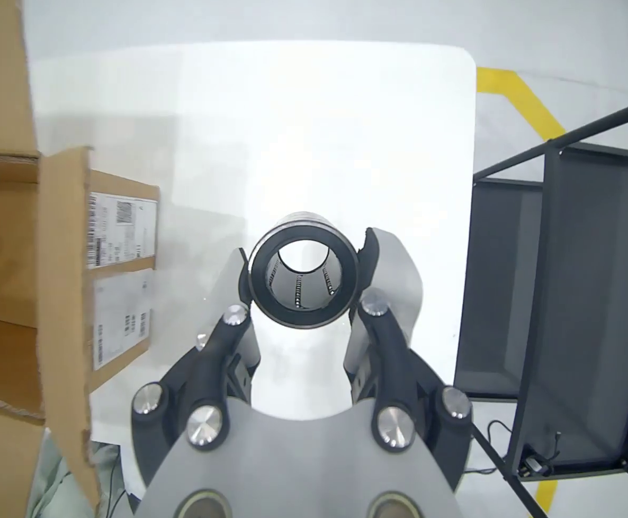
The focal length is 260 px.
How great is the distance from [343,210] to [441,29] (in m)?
1.096

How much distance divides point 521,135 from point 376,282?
1.239 meters

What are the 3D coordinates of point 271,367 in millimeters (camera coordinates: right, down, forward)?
(-63, 157, 364)

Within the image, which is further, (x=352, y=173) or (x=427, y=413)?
(x=352, y=173)

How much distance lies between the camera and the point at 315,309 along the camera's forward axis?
4.40 inches

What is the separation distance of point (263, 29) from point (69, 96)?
900mm

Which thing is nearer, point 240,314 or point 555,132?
point 240,314

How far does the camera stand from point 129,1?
93.1 centimetres

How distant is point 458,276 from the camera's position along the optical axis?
0.344 m

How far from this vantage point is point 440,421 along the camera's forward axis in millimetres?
66

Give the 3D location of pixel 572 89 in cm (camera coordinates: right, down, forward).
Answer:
(104.7, -68.2, 88.4)

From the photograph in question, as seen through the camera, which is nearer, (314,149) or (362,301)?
(362,301)

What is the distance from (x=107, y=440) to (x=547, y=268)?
2.987ft

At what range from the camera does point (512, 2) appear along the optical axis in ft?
2.831

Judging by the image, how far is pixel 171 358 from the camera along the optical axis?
1.196 feet

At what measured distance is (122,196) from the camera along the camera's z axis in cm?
26.7

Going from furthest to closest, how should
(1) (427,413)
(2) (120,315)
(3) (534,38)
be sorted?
(3) (534,38), (2) (120,315), (1) (427,413)

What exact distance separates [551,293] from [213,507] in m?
0.742

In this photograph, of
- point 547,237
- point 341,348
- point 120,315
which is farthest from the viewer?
point 547,237

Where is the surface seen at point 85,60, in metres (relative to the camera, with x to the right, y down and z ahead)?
(-0.339, -0.294, 0.324)

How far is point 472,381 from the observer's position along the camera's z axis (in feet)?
3.015

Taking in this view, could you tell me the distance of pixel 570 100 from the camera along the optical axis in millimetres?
888

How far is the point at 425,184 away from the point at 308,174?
159 millimetres
